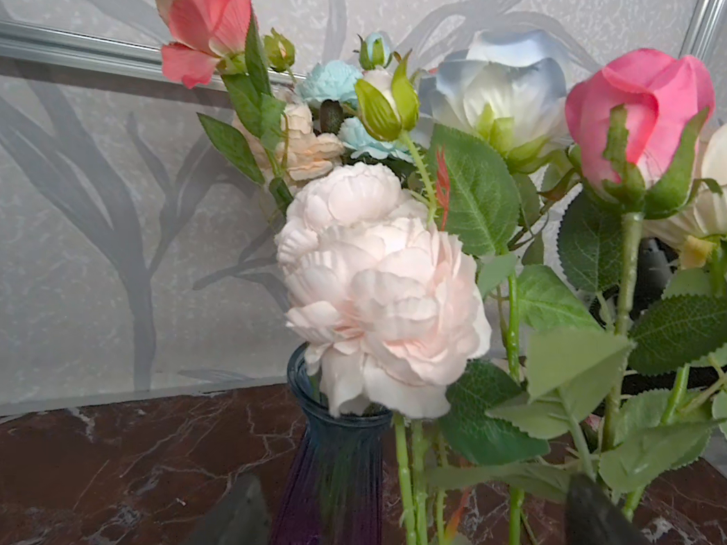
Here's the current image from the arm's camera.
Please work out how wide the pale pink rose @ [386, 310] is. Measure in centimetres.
Looks like 6.3 centimetres.
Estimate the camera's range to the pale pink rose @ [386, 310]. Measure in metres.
Approximately 0.136 metres.
